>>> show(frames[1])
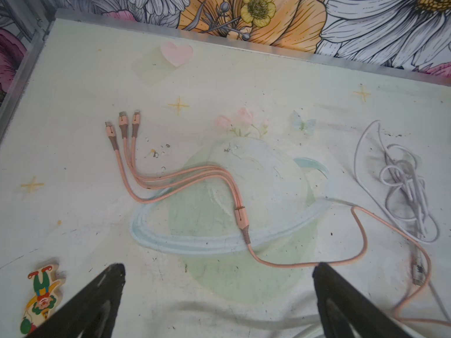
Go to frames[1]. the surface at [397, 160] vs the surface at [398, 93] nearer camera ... The surface at [397, 160].
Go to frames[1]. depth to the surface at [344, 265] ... 259 mm.
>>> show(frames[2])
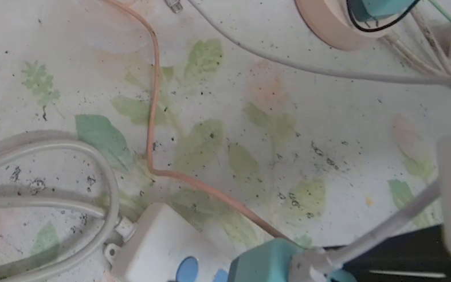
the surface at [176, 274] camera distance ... 252 mm.
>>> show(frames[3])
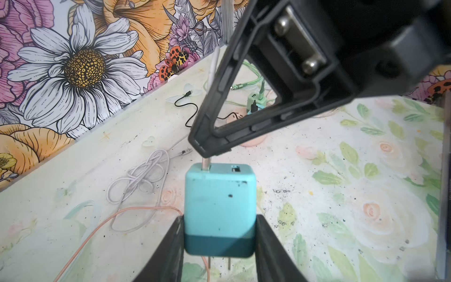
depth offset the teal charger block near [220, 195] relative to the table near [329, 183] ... -221 mm.
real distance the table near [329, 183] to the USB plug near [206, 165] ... 316 mm.
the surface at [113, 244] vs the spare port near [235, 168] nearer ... The spare port near [235, 168].
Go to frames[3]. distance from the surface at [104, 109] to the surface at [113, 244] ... 381 mm.
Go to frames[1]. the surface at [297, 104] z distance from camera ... 327 mm.
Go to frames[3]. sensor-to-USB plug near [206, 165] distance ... 92 mm.
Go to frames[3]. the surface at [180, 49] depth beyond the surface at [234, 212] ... 525 mm.
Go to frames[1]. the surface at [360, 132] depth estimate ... 333 mm.
